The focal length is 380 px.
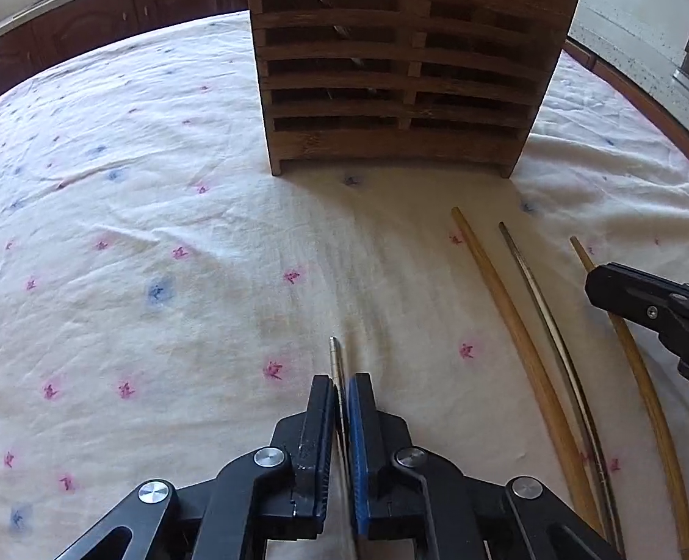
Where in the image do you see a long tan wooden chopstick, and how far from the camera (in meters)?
(528, 357), 0.137 meters

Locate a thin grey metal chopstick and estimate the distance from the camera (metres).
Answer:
[335,357], 0.135 metres

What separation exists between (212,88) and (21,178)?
0.164 metres

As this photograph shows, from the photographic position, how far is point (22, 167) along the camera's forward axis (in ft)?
0.658

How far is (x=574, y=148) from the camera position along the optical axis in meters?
0.233

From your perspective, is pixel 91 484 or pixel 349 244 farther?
pixel 349 244

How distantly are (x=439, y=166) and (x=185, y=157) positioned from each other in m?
0.147

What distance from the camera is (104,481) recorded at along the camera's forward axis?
100 mm

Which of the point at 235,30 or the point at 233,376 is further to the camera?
the point at 235,30

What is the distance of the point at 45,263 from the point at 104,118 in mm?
146

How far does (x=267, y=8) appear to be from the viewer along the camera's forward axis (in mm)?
121

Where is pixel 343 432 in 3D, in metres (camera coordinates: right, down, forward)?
(0.000, 0.050, 0.117)

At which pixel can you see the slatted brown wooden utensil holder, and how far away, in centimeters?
[404, 67], 14.9 centimeters

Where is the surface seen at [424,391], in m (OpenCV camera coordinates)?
(0.029, 0.040, 0.130)

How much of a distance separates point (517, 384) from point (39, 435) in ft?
0.635

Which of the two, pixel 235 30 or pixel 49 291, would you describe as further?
pixel 235 30

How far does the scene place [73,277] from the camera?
0.148 m

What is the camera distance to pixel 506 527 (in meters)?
0.061

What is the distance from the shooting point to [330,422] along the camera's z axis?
0.322 feet

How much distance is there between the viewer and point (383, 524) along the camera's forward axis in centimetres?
6.6
